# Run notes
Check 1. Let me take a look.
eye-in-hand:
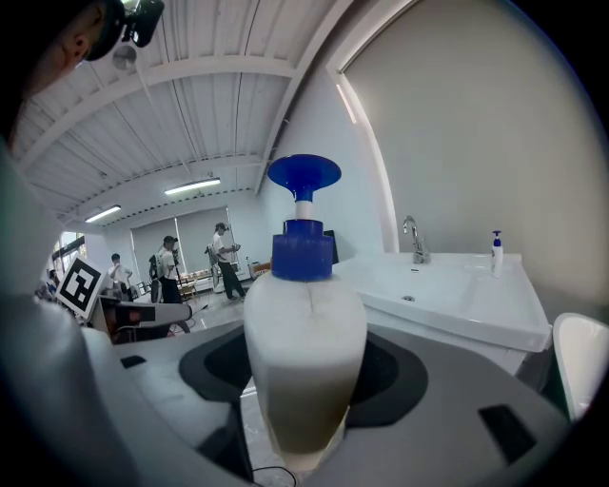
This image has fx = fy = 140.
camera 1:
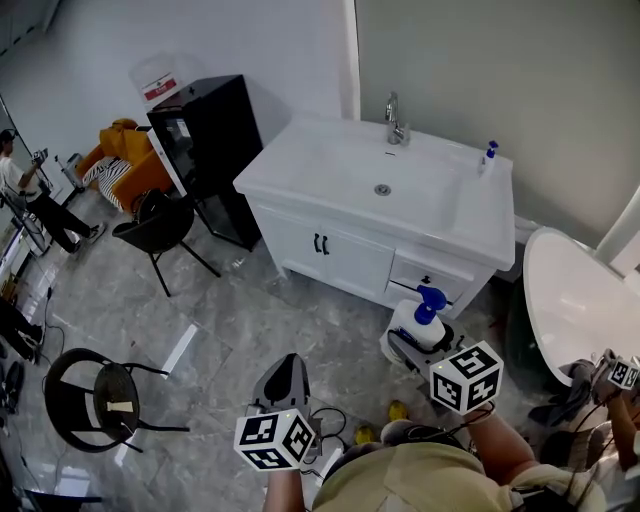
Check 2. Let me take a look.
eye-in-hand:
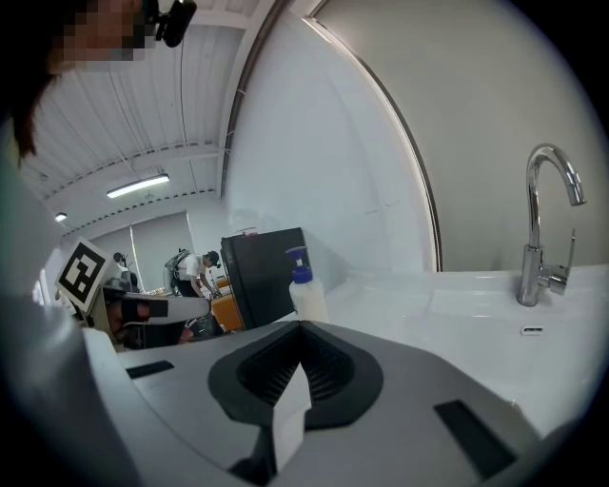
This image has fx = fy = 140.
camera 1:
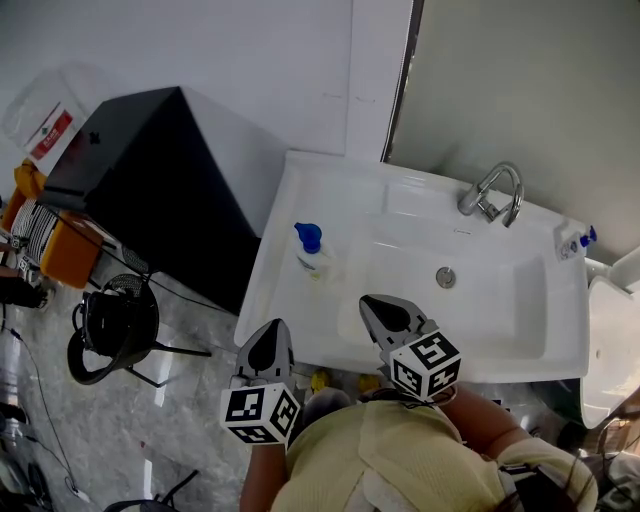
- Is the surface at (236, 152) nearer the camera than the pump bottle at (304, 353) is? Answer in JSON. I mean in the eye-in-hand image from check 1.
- {"answer": false}
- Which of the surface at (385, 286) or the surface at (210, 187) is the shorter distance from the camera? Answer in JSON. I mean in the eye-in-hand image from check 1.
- {"answer": "surface at (385, 286)"}
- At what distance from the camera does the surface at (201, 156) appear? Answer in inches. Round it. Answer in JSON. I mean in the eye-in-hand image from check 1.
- {"answer_in": 81}
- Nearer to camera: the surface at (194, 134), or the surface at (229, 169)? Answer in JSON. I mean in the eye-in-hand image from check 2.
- {"answer": "surface at (194, 134)"}
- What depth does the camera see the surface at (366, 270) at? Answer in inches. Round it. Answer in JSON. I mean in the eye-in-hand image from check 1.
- {"answer_in": 28}
